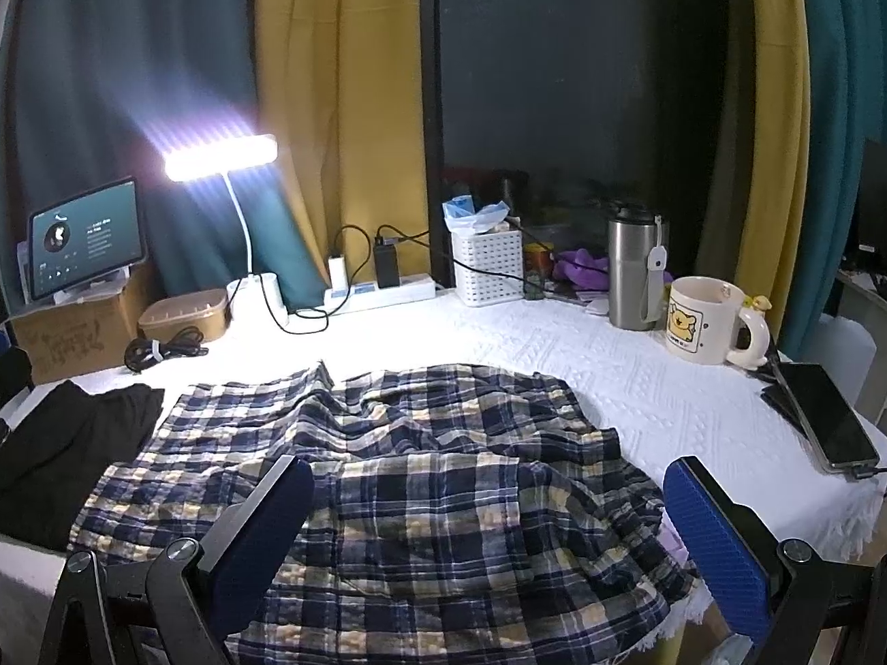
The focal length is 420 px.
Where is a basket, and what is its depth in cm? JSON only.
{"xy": [498, 253], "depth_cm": 63.4}
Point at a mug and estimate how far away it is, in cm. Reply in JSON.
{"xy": [706, 308], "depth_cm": 43.7}
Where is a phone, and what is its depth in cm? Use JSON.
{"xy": [834, 432], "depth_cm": 30.7}
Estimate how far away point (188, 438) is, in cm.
36.3
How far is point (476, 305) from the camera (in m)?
0.66
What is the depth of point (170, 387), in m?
0.45
